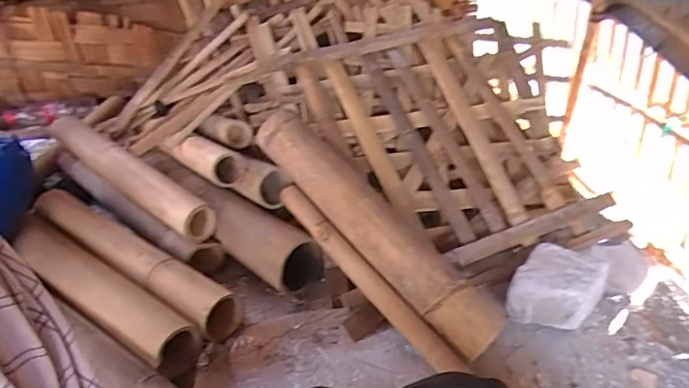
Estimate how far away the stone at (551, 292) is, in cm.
84.8
